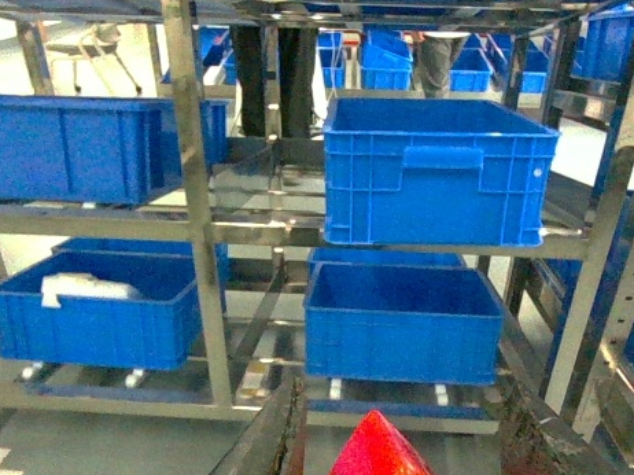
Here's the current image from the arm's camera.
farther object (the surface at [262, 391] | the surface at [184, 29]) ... the surface at [262, 391]
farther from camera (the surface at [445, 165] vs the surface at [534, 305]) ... the surface at [534, 305]
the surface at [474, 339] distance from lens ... 112.9 cm
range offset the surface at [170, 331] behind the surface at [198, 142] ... 32.3 cm
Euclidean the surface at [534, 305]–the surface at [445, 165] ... 102.3 cm
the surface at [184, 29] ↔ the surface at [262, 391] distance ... 86.8 cm
